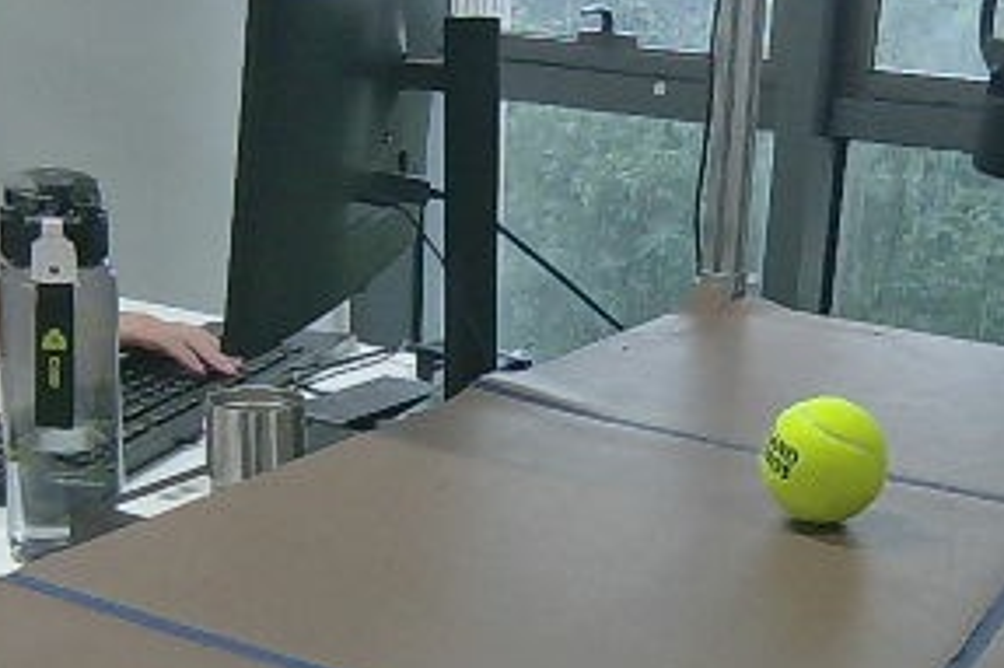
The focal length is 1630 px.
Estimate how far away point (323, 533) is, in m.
0.812
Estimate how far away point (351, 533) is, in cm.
81.5
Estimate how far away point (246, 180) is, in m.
0.964
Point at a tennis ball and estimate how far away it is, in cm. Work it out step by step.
Pixel: (823, 459)
Endpoints: (780, 503), (869, 414)
Size in the image = sqrt((869 - 780)^2 + (503 - 414)^2) = 126 px
Physical size: about 6.7 cm
Depth = focal length * physical size / size in the image = 1630 * 6.7 / 126 = 86.7 cm
